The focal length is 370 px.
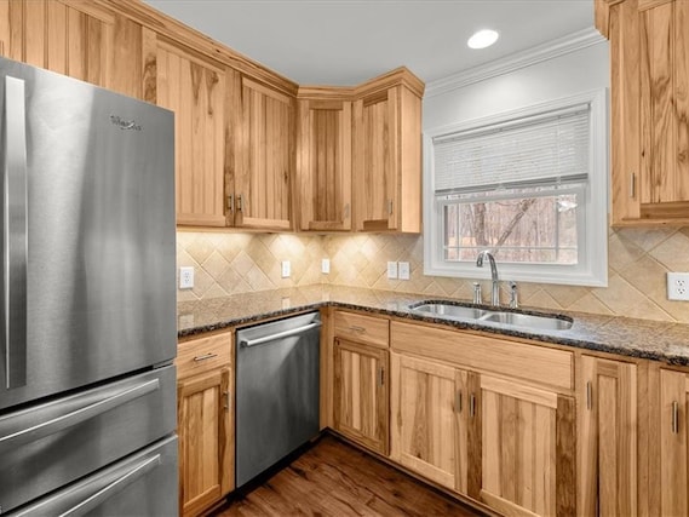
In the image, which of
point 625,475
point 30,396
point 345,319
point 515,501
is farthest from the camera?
point 345,319

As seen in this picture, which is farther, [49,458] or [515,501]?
[515,501]

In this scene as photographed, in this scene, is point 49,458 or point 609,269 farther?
point 609,269

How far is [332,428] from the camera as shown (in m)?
2.37

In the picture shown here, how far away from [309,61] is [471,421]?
84.6 inches

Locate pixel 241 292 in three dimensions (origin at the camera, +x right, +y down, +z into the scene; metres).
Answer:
(-0.71, 0.23, 2.55)

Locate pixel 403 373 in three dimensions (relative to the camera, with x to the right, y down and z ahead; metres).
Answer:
(0.32, 0.62, 2.01)

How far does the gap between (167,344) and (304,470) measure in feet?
4.11

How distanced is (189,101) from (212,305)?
3.67ft

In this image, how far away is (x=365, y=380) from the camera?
7.21 ft

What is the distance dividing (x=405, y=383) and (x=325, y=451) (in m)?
0.75

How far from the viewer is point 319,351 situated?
2333mm

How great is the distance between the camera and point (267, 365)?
1.97 metres

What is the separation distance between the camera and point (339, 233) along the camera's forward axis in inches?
103

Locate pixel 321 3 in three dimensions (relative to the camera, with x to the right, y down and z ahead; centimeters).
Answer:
(-10, -114, 166)

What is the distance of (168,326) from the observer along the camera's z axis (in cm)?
135

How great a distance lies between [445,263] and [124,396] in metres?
1.95

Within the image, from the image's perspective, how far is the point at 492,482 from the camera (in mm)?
1706

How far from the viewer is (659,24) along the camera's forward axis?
58.4 inches

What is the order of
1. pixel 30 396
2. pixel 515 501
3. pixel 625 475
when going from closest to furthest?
pixel 30 396 < pixel 625 475 < pixel 515 501

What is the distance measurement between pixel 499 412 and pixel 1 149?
1.98m

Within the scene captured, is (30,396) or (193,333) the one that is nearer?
(30,396)

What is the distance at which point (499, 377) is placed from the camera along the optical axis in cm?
166
